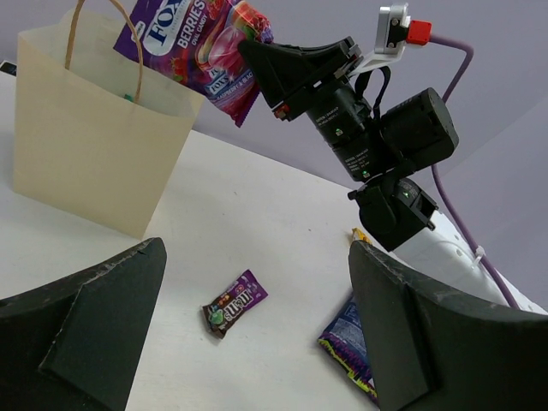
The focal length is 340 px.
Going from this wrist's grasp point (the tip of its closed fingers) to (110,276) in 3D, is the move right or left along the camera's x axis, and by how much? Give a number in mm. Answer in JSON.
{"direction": "left", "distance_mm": 42}

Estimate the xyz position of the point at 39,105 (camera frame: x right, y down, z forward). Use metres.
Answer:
(-0.275, -0.125, 0.401)

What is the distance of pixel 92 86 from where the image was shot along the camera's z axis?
36.9cm

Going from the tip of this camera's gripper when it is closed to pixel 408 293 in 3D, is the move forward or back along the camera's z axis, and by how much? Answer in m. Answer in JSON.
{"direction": "back", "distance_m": 0.062}

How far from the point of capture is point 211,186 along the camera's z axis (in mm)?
749

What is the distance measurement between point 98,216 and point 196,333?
0.247 m

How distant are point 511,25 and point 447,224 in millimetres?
605

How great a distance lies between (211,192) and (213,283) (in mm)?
220

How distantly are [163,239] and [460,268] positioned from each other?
18.29 inches

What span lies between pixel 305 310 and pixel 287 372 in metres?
0.134

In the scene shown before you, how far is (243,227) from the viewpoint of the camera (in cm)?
72.3

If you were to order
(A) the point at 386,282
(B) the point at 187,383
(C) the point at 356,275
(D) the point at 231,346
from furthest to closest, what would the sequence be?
(D) the point at 231,346 → (B) the point at 187,383 → (C) the point at 356,275 → (A) the point at 386,282

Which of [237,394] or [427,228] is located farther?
[237,394]

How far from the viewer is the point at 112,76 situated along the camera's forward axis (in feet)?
1.692

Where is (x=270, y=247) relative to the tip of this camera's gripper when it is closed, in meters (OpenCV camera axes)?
(0.011, 0.066, 0.579)

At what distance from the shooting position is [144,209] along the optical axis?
1.714ft

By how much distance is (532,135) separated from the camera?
85.4 cm

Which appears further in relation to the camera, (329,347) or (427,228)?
(329,347)

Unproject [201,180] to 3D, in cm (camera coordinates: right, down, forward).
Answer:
(-14.6, -6.3, 74.5)

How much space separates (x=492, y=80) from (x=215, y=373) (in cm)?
88.9

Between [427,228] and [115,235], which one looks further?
[115,235]

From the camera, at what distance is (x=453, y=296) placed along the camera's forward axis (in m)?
0.083

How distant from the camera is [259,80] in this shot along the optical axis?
1.224ft

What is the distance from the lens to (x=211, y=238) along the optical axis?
662mm

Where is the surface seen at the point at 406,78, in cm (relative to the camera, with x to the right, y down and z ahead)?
(32.6, -30.7, 78.4)

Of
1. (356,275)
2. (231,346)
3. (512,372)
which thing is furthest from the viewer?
(231,346)

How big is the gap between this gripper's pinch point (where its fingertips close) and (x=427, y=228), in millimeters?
276
